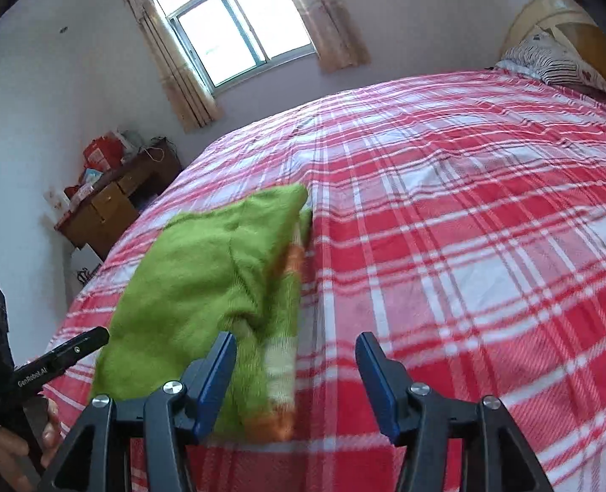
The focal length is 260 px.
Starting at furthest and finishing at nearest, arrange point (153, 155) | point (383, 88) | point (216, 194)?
point (153, 155) > point (383, 88) > point (216, 194)

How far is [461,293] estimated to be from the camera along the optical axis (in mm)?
146

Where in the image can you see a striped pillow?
[554,63]

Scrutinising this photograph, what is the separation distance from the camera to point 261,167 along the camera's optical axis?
19.95 inches

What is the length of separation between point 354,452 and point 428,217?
0.196 m

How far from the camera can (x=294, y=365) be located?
0.147 metres

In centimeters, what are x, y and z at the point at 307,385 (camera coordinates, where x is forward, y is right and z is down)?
(13.9, 0.3, 8.3)

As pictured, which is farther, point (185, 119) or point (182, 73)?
point (185, 119)

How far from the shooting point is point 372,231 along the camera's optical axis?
0.231 meters

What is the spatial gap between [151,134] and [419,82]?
2.267 meters

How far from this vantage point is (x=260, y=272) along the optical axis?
7.13 inches

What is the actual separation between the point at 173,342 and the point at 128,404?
4.03 inches

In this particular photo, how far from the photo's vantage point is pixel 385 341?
14.4 cm

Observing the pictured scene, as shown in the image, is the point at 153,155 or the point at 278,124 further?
the point at 153,155

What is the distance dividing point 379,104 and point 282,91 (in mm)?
1482

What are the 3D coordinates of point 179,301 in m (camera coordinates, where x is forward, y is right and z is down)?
(0.182, -0.096, 0.041)

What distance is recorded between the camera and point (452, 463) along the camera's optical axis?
0.074 meters

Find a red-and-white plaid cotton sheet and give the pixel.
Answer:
[461, 240]

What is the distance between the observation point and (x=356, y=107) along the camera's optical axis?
66.6cm
